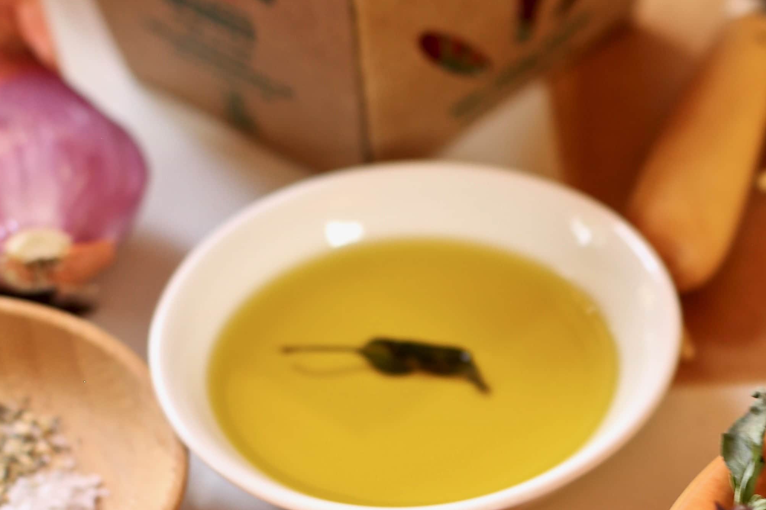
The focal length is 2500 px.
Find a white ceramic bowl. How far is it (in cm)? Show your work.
Position in the image: (417, 212)
Edge pixels: (153, 327), (672, 287)
Size in pixels = √((672 - 153)² + (327 - 287)²) = 521 px
Physical size ≈ 11.5 cm
Depth = focal length · physical size / size in pixels = 2500 · 11.5 / 521 = 55.2 cm
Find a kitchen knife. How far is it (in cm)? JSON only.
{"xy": [749, 67], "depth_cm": 61.2}
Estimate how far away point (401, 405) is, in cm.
53.2
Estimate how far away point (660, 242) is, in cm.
56.8
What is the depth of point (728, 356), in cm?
56.8
